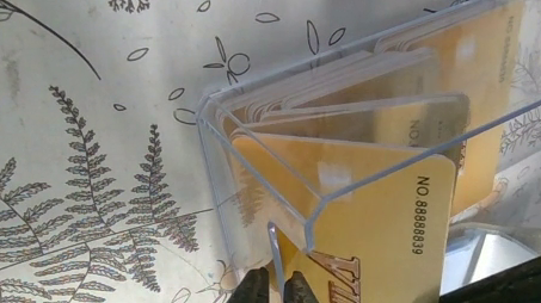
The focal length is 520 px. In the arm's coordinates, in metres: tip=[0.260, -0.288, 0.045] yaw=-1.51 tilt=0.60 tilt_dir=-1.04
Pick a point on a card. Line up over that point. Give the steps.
Card: at (369, 266)
Going straight down, the gripper lands at: (220, 219)
Gap right in the image ~ 0.018 m
Gap up in the image ~ 0.012 m (measured parallel to the ground, though from here the point appears below the landing spot)
Image right, in the arm's axes = (cos(yaw), sin(yaw)) = (cos(-1.51), sin(-1.51)) = (0.061, -0.998)
Image up, in the arm's axes = (-sin(yaw), cos(yaw)) = (0.998, 0.061)
Move = gap right * image right + gap up * image up = 0.018 * (0.061, -0.998) + 0.012 * (0.998, 0.061) = (0.013, -0.017) m
Goal = tip + move = (0.260, -0.288) + (0.013, -0.017) = (0.273, -0.305) m
Length of the move = sqrt(0.013**2 + (-0.017)**2) = 0.021 m
Lined up before moving (within 0.02 m)? 0.021 >= 0.02, so no
